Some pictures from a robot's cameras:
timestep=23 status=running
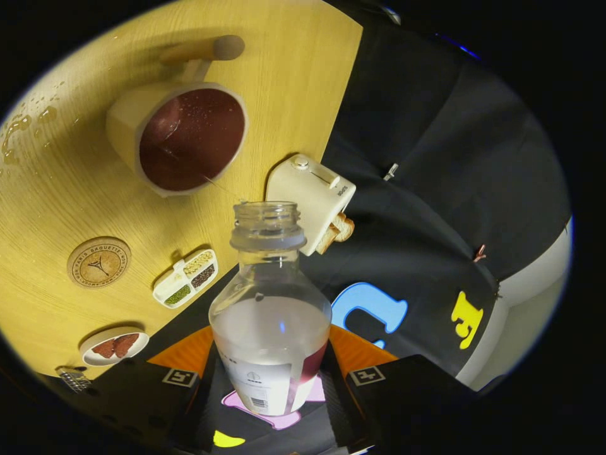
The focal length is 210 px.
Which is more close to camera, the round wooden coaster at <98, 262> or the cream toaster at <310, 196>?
The round wooden coaster.
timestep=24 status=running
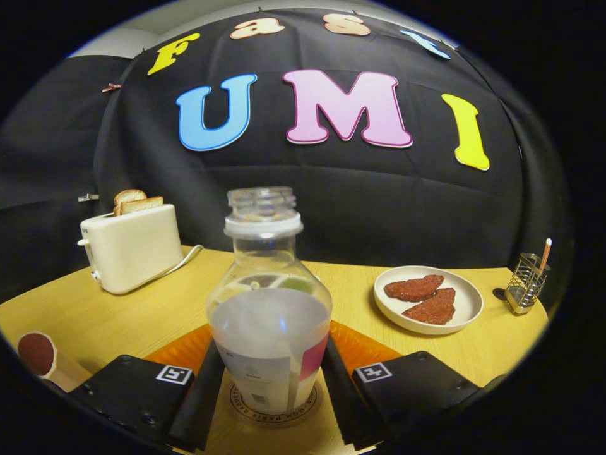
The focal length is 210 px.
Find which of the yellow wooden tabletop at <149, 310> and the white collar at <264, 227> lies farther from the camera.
The yellow wooden tabletop.
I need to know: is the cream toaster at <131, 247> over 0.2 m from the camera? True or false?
True.
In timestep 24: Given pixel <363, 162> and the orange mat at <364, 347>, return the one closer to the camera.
The orange mat at <364, 347>.
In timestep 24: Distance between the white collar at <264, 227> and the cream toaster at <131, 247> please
0.369 m.
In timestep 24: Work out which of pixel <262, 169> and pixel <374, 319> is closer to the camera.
Pixel <374, 319>.
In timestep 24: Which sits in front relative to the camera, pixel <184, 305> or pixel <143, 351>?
Pixel <143, 351>.
